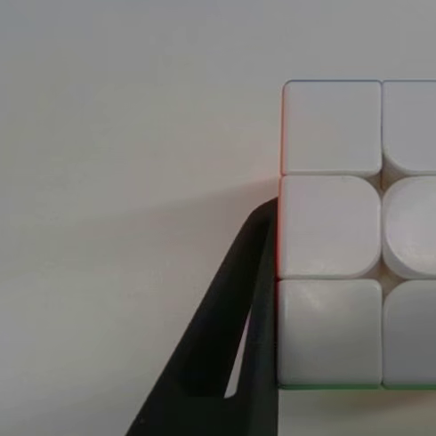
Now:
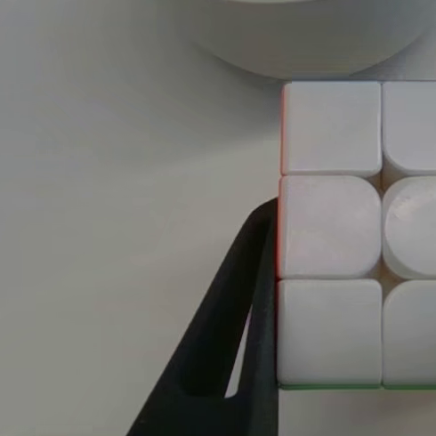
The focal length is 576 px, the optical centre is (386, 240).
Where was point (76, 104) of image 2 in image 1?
out of view
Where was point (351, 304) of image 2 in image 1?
moved
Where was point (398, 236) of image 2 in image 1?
moved
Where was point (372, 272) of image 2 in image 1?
moved
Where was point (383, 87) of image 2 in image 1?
moved
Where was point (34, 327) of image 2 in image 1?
out of view
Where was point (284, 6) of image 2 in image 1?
out of view
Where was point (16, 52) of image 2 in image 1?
out of view
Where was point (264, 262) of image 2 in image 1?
on the gripper
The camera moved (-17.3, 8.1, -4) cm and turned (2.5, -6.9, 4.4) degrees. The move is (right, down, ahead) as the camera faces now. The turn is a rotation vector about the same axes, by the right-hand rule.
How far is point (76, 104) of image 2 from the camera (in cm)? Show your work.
In image 1: out of view, so can't triangulate
Depth: about 20.1 cm
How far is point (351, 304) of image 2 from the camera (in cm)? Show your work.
In image 1: it moved, so can't triangulate
Depth: about 10.7 cm
